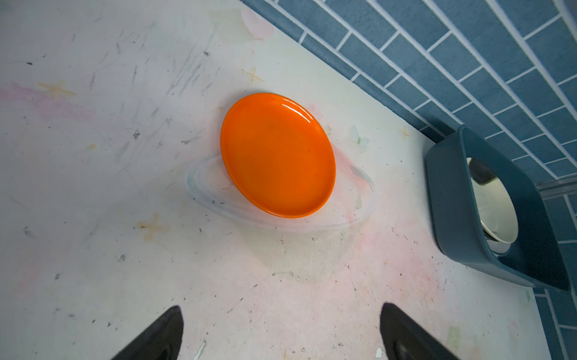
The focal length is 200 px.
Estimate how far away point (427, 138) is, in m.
0.45
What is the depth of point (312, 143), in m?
0.28
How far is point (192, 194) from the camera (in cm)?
19.9
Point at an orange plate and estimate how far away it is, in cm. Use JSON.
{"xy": [275, 145], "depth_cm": 25.5}
